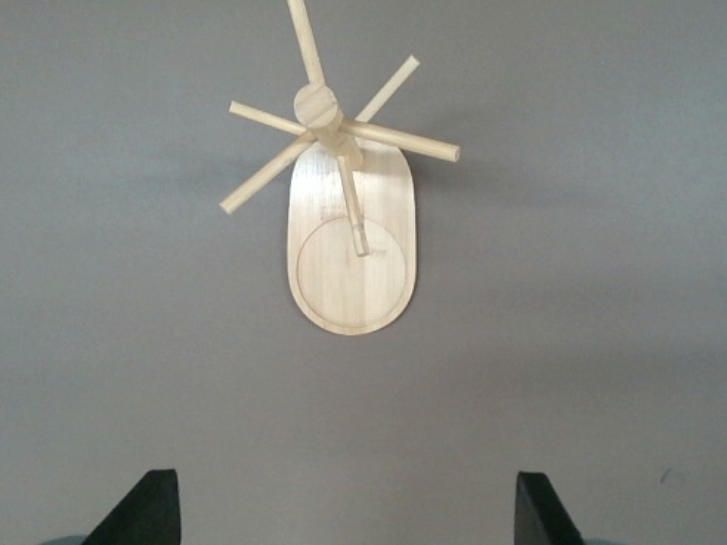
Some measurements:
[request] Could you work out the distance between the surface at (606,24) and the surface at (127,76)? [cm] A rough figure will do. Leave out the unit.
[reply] 51
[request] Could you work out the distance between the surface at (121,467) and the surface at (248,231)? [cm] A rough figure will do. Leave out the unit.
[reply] 31
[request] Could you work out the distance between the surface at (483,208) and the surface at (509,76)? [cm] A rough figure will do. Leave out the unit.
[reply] 14
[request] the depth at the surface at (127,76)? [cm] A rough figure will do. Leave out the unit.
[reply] 62
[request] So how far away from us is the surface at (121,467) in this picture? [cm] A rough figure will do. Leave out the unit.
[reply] 66
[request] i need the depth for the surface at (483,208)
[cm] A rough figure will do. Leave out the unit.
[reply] 62
